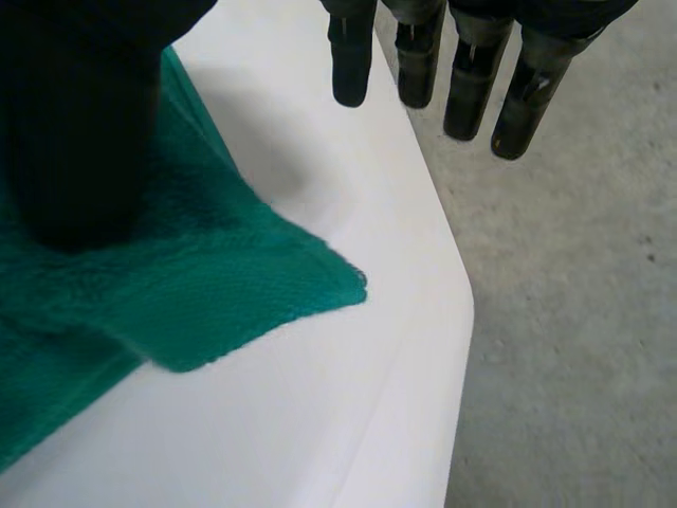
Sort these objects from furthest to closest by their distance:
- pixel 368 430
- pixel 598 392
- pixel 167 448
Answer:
pixel 598 392, pixel 368 430, pixel 167 448

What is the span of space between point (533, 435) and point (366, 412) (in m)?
0.54

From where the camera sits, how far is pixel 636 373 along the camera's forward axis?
1.787 feet

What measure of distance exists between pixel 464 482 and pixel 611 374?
33.9cm

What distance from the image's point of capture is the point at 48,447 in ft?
0.35

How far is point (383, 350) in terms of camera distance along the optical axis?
0.28 m

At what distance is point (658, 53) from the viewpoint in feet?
1.34

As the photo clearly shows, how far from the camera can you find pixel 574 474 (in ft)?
2.11

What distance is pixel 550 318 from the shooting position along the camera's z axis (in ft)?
1.83

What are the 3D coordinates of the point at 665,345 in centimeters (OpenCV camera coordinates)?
(41.5, 11.9, 51.8)

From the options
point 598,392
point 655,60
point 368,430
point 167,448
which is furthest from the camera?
point 598,392

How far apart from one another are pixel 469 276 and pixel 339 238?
35.9 cm

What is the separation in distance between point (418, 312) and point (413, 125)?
10.60 inches

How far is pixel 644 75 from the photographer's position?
16.48 inches

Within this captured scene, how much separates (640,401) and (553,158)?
0.36m

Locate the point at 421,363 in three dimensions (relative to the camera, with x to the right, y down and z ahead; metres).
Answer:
(0.069, 0.090, 0.332)

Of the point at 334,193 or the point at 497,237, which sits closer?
the point at 334,193

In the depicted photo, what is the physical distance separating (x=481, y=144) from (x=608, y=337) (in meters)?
0.30

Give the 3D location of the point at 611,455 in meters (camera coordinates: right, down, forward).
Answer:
(0.406, 0.300, 0.605)

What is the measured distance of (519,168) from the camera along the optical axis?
1.632ft

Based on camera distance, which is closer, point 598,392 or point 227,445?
point 227,445

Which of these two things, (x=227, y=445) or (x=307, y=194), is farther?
(x=307, y=194)

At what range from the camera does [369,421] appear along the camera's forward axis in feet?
0.80
